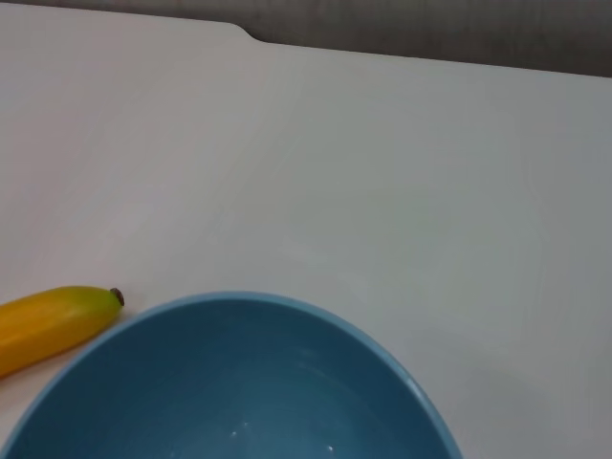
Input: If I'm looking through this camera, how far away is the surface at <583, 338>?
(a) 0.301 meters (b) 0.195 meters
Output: a
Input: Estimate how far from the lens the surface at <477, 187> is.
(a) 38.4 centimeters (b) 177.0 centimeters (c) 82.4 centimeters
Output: a
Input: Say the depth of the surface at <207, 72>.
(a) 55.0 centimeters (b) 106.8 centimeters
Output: a
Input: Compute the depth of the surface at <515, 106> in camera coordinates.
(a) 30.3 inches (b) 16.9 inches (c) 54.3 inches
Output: b
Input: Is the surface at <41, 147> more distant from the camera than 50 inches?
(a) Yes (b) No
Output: b
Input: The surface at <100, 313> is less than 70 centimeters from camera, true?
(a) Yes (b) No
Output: a
